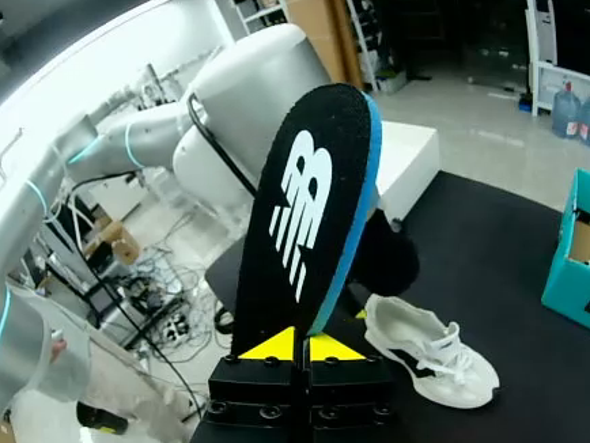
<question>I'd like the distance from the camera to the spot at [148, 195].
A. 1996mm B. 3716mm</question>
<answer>B. 3716mm</answer>
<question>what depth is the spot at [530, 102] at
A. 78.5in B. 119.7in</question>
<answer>A. 78.5in</answer>
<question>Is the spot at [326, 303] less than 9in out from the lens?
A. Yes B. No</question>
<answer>A. Yes</answer>
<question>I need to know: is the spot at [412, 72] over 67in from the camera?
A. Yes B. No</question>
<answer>A. Yes</answer>
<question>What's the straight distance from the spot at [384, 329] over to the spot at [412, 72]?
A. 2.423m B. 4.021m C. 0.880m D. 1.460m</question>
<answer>B. 4.021m</answer>
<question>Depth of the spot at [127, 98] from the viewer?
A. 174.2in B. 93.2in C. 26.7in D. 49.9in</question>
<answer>D. 49.9in</answer>
